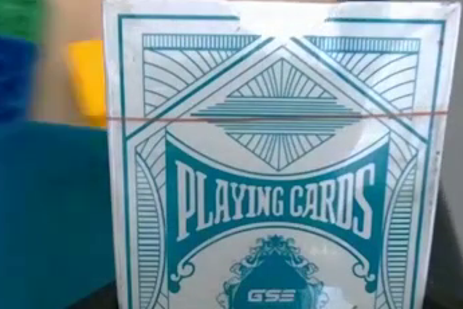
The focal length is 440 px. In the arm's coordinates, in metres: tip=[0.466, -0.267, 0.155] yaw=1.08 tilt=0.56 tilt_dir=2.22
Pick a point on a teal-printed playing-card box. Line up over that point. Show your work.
Teal-printed playing-card box: at (279, 218)
Going straight down, the gripper lands at: (262, 293)
Gap right in the picture ≈ -0.005 m (measured in the arm's xy plane; from this camera angle, the point appears right of the landing spot)
Gap up in the picture ≈ 0.016 m
Picture right, in the arm's axes = (cos(yaw), sin(yaw)) = (cos(1.08), sin(1.08)) = (0.471, 0.882)
Picture up, in the arm's axes = (-sin(yaw), cos(yaw)) = (-0.882, 0.471)
Move = gap right × picture right + gap up × picture up = -0.005 × (0.471, 0.882) + 0.016 × (-0.882, 0.471) = (-0.016, 0.003) m
Target = tip + move = (0.466, -0.267) + (-0.016, 0.003) = (0.450, -0.264) m
Length of the move = √((-0.016)² + 0.003²) = 0.016 m
Lined up to begin with (within 0.02 m)? 0.016 < 0.02, so yes
